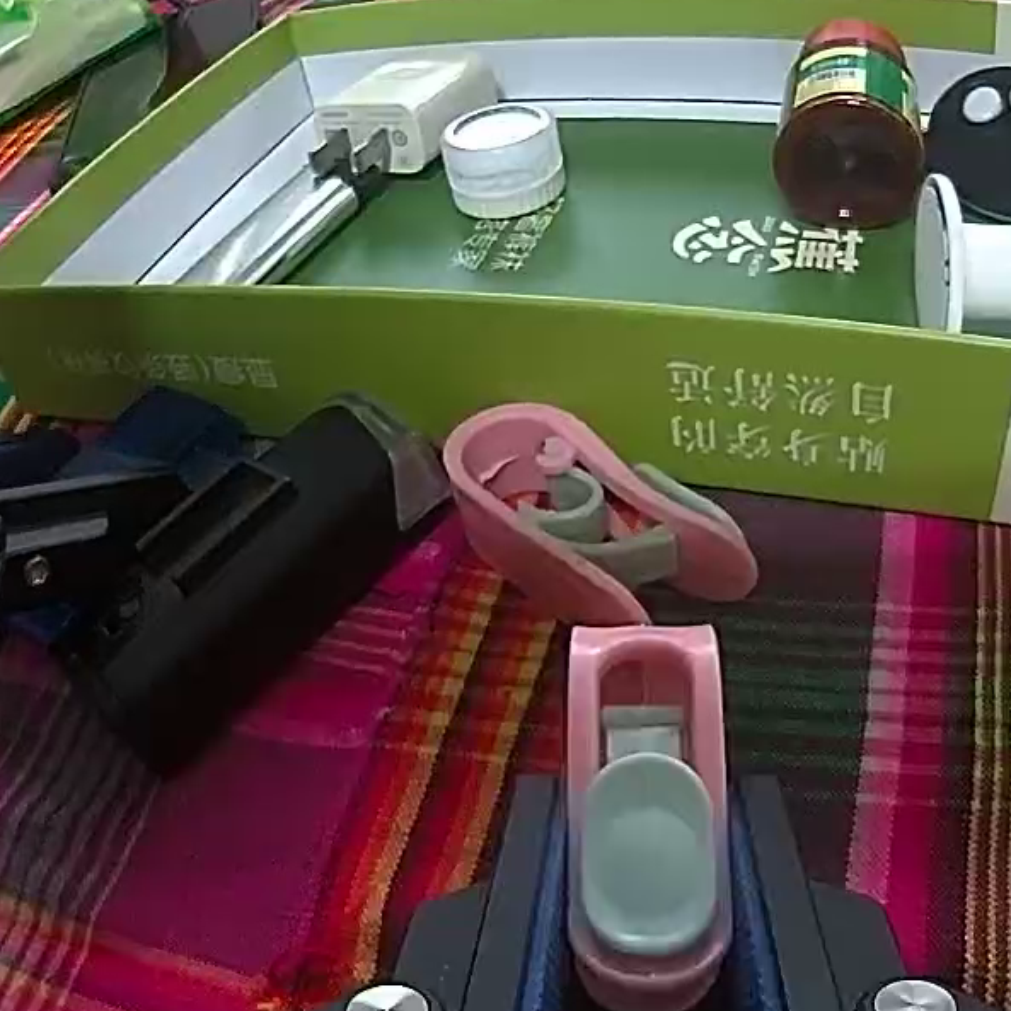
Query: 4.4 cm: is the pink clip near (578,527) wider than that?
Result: nope
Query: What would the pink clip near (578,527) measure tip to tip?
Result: 4.4 cm
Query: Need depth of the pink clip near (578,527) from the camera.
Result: 15.0 cm
